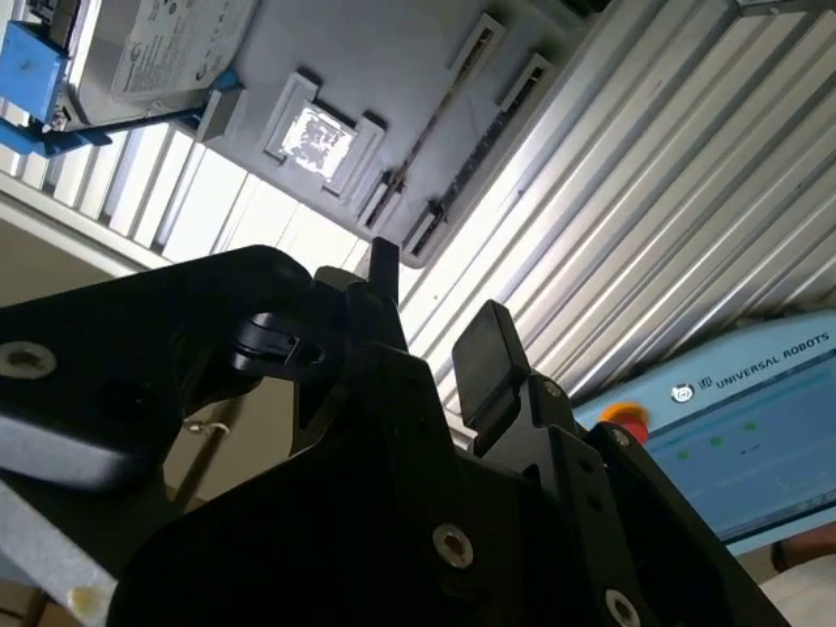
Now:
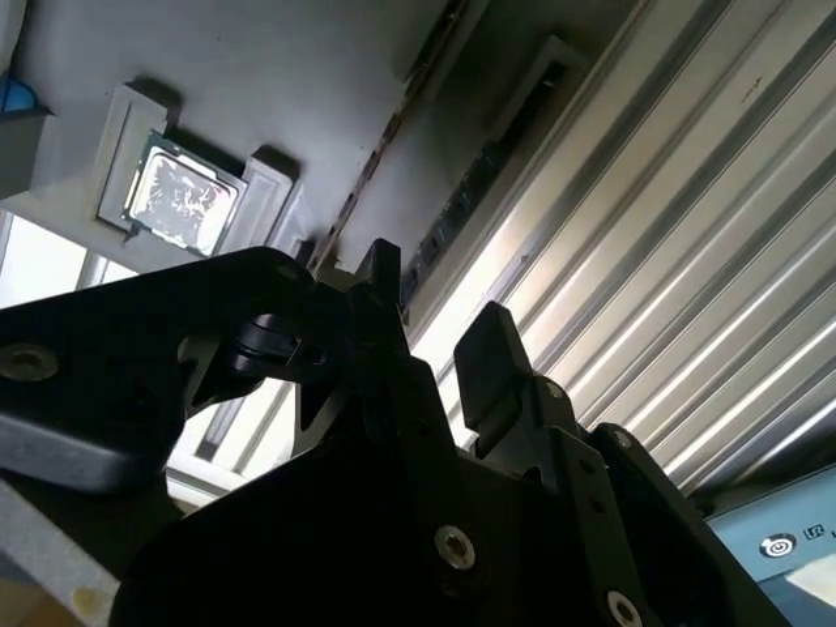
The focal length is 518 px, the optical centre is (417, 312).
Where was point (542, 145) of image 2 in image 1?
[532, 116]
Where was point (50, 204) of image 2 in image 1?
[232, 143]
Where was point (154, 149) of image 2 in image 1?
[306, 110]
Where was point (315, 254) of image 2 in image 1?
[391, 180]
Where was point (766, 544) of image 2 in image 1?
[674, 392]
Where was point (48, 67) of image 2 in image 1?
[249, 61]
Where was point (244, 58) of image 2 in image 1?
[362, 59]
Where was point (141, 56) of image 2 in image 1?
[303, 56]
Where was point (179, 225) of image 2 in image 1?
[314, 156]
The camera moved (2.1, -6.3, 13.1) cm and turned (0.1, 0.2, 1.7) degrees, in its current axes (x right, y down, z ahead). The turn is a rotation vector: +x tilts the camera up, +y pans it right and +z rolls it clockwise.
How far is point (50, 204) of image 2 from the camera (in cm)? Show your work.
In image 1: (232, 143)
Lens distortion: small
With the camera's turn undone = (232, 143) rotated by (-0.1, -0.2, -1.7) degrees = (225, 149)
Parallax in x = 225 - 50 = 175 px
Pixels from centre = 225 - 417 = -192 px
Depth = (focal length · move right - pixels from centre · move ahead) / parallax = (518 · 2.1 - (-192) · 13.1) / 175 = (1087.8 - (-2515.2)) / 175 = 3603 / 175 = 20.6 cm
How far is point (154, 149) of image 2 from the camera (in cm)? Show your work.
In image 1: (306, 110)
Lens distortion: small
With the camera's turn undone = (306, 110) rotated by (-0.1, -0.2, -1.7) degrees = (298, 114)
Parallax in x = 298 - 154 = 144 px
Pixels from centre = 298 - 417 = -119 px
Depth = (focal length · move right - pixels from centre · move ahead) / parallax = (518 · 2.1 - (-119) · 13.1) / 144 = (1087.8 - (-1558.9)) / 144 = 2646.7 / 144 = 18.4 cm
